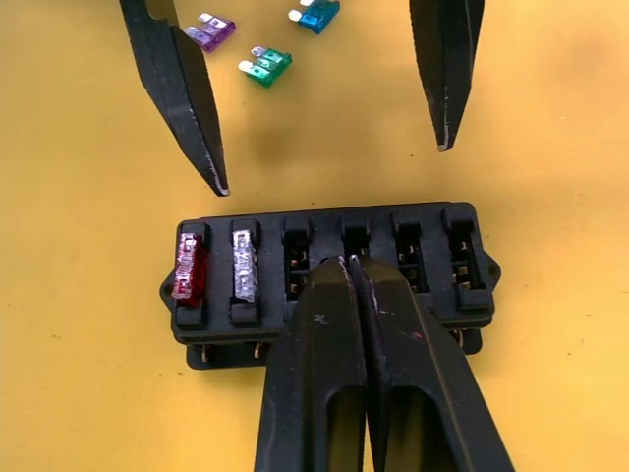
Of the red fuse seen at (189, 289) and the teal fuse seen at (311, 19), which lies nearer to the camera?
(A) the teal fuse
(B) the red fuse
B

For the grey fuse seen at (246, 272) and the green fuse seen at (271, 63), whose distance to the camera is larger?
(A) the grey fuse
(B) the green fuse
B

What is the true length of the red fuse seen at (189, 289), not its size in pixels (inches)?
0.8 inches.

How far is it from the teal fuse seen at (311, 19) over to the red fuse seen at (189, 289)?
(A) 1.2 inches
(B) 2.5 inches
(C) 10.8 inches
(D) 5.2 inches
D

